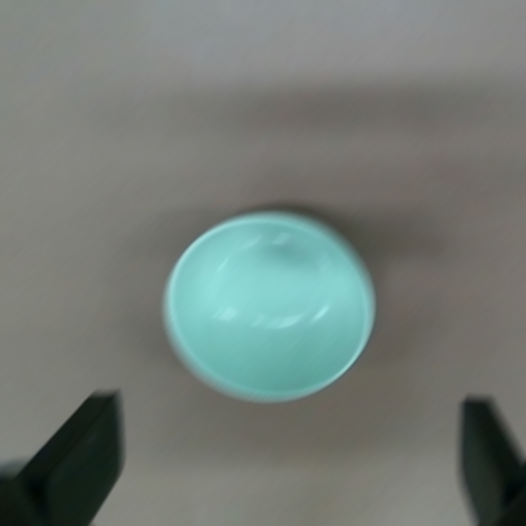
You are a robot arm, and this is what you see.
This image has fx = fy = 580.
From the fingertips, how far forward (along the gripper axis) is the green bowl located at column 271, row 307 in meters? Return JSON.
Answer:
{"result_m": 0.260}
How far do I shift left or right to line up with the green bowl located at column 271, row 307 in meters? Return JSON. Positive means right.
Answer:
{"right_m": -0.033}
